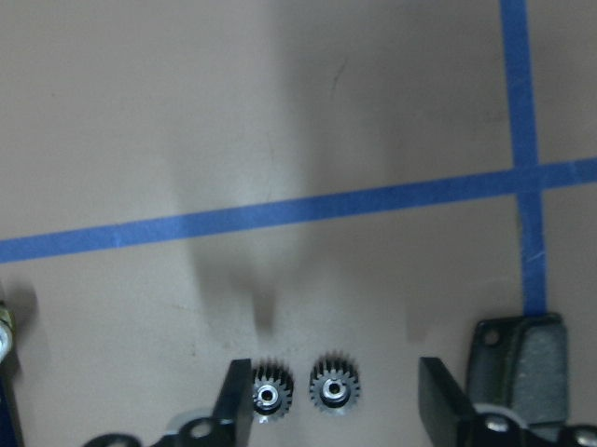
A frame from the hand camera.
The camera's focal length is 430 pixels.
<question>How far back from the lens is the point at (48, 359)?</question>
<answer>19 centimetres</answer>
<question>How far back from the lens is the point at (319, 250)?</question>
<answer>18 centimetres</answer>
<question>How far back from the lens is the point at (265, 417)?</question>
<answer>18 centimetres</answer>
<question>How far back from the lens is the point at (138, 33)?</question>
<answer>17 centimetres</answer>
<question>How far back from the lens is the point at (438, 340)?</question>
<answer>19 centimetres</answer>
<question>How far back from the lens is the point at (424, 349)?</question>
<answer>19 centimetres</answer>
